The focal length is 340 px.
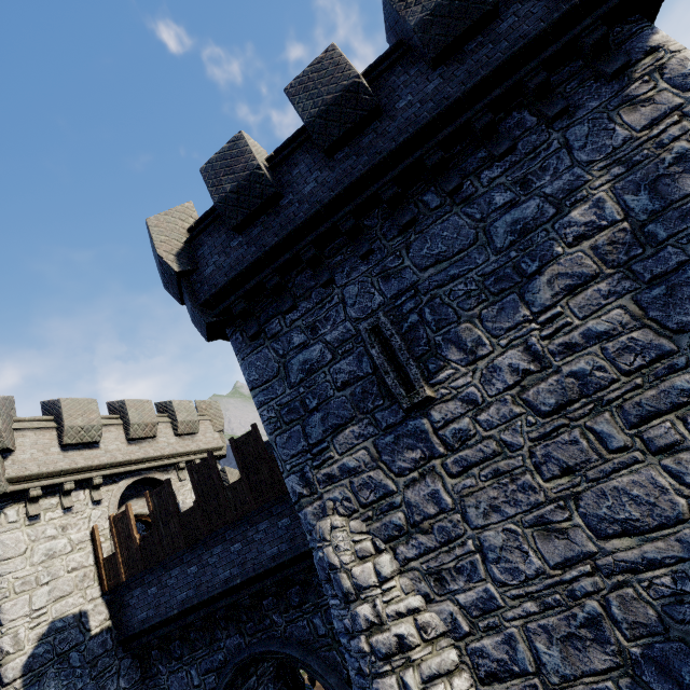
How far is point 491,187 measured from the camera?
6.25 metres

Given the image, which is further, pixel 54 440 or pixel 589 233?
pixel 54 440

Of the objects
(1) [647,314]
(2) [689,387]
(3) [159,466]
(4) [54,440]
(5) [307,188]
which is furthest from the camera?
(3) [159,466]

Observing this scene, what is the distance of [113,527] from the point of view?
1208 centimetres

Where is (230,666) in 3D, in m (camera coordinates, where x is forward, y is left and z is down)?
(10.09, 3.36, 9.42)

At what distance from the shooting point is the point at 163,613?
36.0 feet

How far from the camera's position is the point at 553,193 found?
5812 mm

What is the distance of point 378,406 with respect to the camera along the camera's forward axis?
6.41 meters

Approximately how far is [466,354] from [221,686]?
12041 millimetres

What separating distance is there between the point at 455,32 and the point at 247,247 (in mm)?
5571

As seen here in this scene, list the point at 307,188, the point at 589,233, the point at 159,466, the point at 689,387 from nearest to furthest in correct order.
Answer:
the point at 689,387 < the point at 589,233 < the point at 307,188 < the point at 159,466

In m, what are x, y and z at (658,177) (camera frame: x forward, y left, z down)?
(5.27, -4.78, -2.56)

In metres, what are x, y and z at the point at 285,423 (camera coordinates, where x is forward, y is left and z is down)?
(7.15, 1.24, 1.62)

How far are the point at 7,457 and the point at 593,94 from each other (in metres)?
18.1

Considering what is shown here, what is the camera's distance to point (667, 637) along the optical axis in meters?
4.43

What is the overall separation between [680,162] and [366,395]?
609 centimetres

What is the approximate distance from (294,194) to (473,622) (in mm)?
8343

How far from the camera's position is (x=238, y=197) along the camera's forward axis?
24.4 feet

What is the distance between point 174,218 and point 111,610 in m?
13.1

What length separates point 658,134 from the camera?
17.6 feet

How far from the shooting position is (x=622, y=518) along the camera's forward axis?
15.7 ft

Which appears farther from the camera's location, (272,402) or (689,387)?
(272,402)
